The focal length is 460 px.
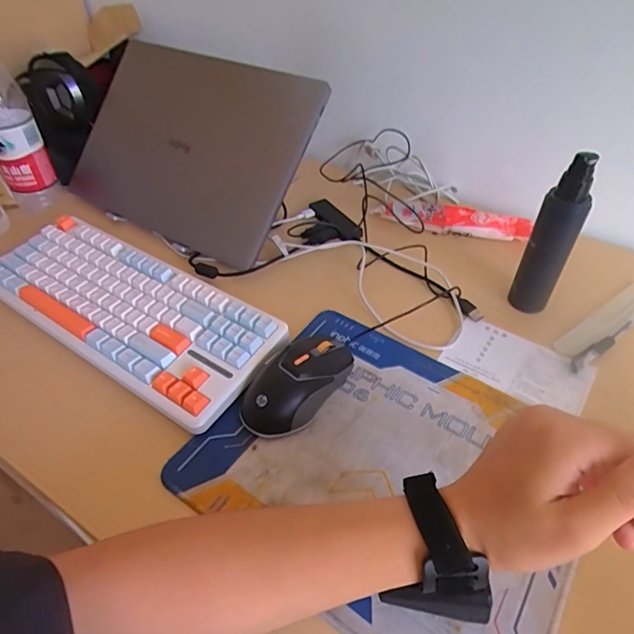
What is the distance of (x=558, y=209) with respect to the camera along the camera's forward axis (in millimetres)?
442

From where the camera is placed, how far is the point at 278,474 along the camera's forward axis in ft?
1.254

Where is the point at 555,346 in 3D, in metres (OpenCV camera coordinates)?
(0.246, 0.030, 0.477)

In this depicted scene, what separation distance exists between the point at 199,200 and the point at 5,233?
1.014ft

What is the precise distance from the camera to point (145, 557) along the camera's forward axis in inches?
10.62

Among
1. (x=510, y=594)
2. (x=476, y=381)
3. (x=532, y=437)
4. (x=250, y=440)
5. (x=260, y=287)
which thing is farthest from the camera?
(x=260, y=287)

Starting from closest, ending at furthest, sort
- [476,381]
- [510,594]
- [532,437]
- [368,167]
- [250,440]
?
[532,437]
[510,594]
[250,440]
[476,381]
[368,167]

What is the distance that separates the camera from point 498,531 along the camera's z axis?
0.245m

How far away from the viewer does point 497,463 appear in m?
0.263

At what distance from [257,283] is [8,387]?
399 mm

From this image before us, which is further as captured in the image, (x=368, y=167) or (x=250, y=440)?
(x=368, y=167)

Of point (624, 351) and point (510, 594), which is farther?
point (624, 351)

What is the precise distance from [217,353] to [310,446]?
4.92 inches

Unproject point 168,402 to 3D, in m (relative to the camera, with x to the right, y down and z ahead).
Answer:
(-0.131, 0.076, 0.410)

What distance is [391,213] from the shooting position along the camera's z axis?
63.9cm

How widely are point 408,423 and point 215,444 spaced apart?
0.170m

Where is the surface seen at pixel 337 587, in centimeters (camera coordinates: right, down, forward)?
(1.2, 15.5, 26.5)

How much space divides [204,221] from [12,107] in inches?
13.87

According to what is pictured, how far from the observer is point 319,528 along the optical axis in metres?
0.274

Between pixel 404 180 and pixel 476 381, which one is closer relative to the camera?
pixel 476 381

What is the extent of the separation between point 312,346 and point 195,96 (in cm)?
46.9

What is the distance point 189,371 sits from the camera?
424 millimetres

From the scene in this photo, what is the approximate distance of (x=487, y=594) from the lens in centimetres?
28.2
